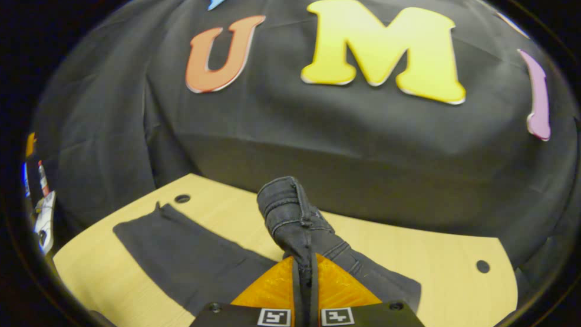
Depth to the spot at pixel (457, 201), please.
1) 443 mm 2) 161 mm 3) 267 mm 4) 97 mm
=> 1
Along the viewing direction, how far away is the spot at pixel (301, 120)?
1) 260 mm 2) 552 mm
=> 2
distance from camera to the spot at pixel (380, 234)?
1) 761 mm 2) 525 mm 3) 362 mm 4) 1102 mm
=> 2
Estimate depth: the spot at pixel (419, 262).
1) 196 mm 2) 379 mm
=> 2
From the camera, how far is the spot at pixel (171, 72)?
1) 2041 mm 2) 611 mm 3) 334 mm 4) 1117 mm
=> 2
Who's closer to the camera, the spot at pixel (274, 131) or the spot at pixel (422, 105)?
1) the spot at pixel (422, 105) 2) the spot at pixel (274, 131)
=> 1
